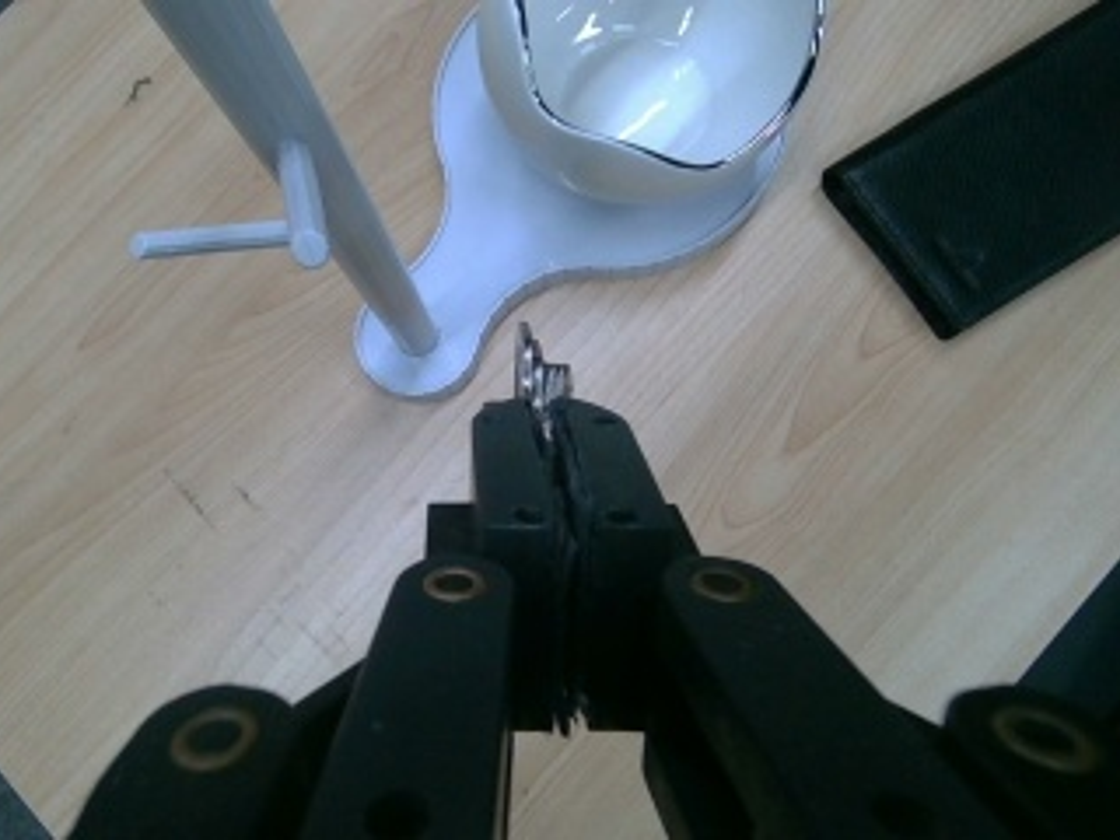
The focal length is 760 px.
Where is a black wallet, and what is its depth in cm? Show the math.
Pixel: (1013, 176)
Opposite edges: (997, 67), (1104, 239)
Span in pixels = sqrt((1104 - 997)^2 + (239 - 67)^2) = 203 px
Real span: about 9.0 cm
Distance from the camera = focal length * real span / span in pixels = 760 * 9.0 / 203 = 33.7 cm
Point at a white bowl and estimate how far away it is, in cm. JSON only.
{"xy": [642, 89], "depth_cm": 35.6}
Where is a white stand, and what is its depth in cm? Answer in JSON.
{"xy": [530, 236], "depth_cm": 35.3}
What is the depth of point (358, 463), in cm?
35.5
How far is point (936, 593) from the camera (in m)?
0.319
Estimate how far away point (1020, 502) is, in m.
0.322
